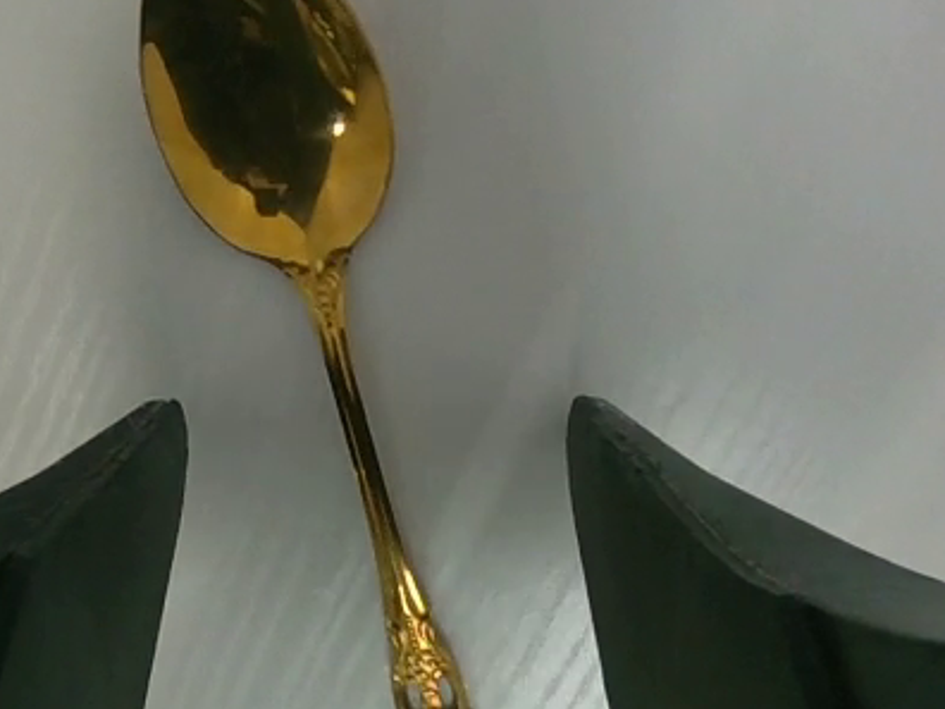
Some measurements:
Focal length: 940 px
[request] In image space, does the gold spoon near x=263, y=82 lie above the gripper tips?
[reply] Yes.
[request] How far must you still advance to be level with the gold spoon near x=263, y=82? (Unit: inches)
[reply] Estimated 0.9 in.
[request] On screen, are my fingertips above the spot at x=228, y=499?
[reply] Yes.
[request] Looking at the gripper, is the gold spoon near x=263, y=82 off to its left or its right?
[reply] That's left.
